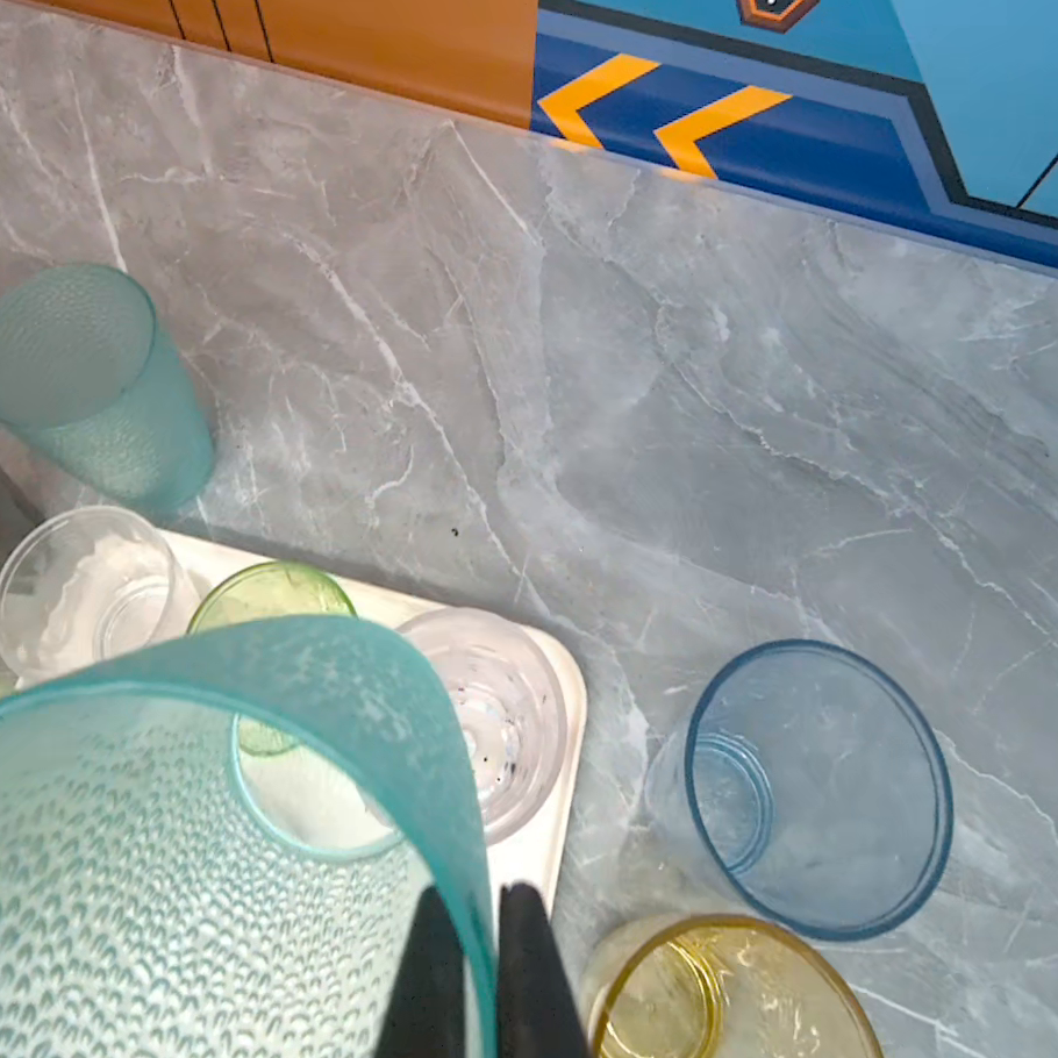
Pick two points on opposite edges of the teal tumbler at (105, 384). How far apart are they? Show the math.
Physical size ≈ 7.2 cm
Edge pixels: (51, 458), (158, 313)
Size in the image = √((158 - 51)² + (458 - 313)²) = 180 px
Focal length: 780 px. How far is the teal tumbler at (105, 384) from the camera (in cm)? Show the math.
Distance = focal length × physical size / size in the image = 780 × 7.2 / 180 = 31.2 cm
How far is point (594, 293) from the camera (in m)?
0.488
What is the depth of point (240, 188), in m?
0.516
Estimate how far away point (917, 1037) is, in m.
0.338
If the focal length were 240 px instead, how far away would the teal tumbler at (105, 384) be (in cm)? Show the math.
Distance = focal length × physical size / size in the image = 240 × 7.2 / 180 = 9.6 cm
